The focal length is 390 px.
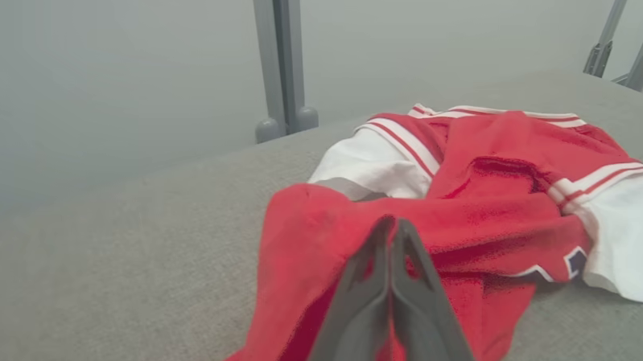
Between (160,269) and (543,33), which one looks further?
(543,33)

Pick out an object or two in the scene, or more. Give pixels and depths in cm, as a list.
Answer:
- garment (509, 166): 22.7 cm

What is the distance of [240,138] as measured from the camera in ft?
2.207

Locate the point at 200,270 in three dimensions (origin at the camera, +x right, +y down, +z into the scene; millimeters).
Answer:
(-69, 53, 244)

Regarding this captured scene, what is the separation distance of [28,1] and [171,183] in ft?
0.984

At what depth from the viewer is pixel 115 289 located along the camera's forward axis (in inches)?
9.40

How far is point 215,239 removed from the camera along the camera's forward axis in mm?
266

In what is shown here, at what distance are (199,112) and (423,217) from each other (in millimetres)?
500

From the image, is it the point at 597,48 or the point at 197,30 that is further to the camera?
the point at 597,48

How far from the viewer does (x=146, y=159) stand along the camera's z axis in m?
0.614

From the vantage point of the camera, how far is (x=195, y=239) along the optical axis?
10.51 inches

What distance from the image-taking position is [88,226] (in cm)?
29.2

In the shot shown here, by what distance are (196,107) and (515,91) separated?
44.5 cm

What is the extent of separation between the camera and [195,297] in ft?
0.744

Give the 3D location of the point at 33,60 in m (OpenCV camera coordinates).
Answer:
(-0.315, -0.132, 0.495)

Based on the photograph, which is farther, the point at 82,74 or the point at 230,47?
the point at 230,47

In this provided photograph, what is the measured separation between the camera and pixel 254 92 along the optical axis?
64.8cm

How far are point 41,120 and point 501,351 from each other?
1.855 ft
